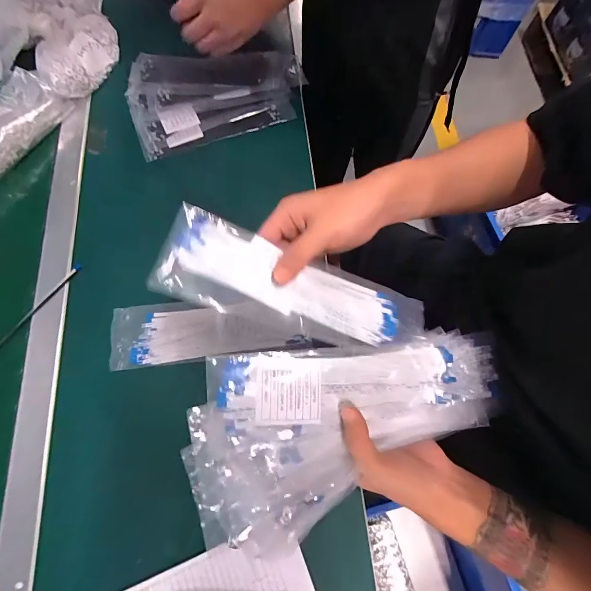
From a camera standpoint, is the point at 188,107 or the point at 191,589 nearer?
the point at 191,589

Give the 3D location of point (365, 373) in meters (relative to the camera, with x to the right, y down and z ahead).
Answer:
(0.063, 0.071, 0.305)

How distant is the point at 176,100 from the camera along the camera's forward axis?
528 mm

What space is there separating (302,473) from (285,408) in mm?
53

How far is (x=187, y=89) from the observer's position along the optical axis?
531mm

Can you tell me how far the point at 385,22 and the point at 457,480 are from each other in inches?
25.00

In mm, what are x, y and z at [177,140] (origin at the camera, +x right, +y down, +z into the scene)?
(-185, -242, 518)

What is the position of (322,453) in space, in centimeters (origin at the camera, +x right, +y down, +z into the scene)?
(2.3, 13.3, 28.3)

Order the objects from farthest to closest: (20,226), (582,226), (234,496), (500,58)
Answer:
(500,58) → (20,226) → (582,226) → (234,496)

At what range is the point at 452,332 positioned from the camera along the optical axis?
350mm

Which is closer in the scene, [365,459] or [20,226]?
[365,459]

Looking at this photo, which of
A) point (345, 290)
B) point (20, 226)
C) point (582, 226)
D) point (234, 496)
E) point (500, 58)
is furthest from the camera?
point (500, 58)

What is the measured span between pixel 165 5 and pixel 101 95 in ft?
0.816

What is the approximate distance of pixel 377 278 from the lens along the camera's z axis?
1.608ft

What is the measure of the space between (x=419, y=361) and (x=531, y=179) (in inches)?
8.82

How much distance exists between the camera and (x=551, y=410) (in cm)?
39.2

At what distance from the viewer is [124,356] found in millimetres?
409

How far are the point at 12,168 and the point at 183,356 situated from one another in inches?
15.83

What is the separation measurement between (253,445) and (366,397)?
107 millimetres

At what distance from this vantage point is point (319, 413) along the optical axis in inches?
11.31

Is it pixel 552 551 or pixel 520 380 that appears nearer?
pixel 552 551

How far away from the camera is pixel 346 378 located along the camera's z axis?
0.301 meters

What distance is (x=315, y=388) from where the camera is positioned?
292mm
